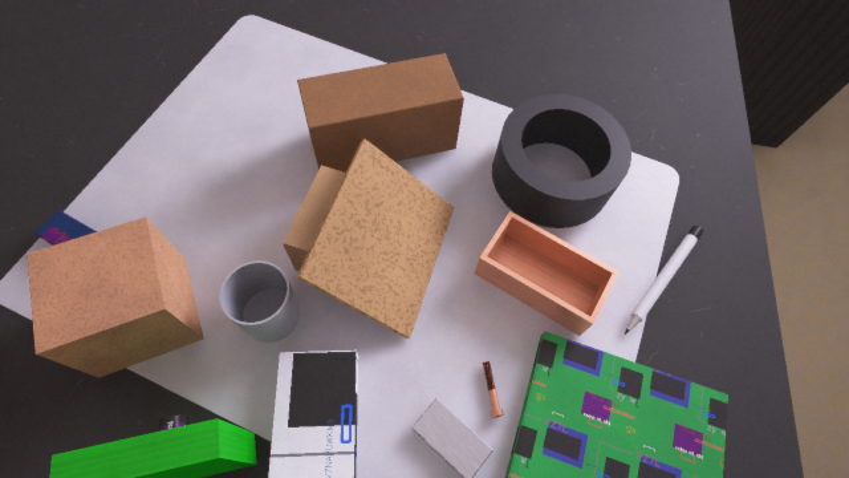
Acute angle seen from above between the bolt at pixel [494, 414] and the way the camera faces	14 deg
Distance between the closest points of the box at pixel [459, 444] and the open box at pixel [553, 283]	4.1 inches
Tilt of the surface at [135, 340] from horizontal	90 deg
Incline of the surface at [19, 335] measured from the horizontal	0 deg
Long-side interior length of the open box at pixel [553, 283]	3.5 inches
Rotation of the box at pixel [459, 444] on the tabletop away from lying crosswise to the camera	42 deg
